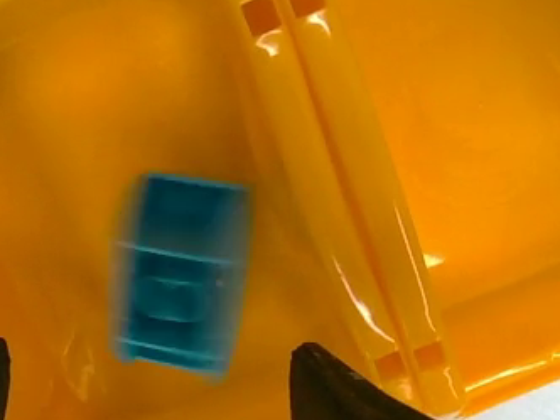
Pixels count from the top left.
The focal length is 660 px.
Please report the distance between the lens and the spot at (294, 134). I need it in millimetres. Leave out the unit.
150

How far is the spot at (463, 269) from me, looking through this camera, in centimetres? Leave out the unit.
24.4

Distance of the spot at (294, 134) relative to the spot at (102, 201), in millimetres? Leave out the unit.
96

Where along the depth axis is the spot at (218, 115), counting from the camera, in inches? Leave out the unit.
8.6

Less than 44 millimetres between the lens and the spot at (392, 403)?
no

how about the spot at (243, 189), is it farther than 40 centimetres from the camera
no

